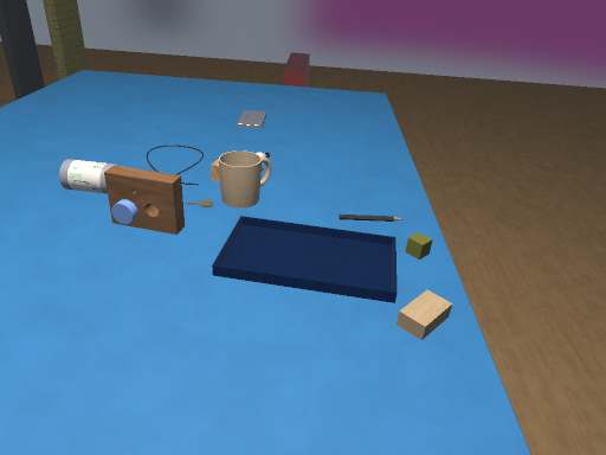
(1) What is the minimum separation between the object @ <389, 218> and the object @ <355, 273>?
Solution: 6cm
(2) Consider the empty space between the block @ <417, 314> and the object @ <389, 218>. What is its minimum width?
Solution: 22cm
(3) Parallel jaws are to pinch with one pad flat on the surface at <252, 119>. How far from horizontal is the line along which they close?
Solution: 89°
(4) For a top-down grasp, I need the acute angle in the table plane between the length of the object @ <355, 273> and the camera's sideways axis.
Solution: 9°
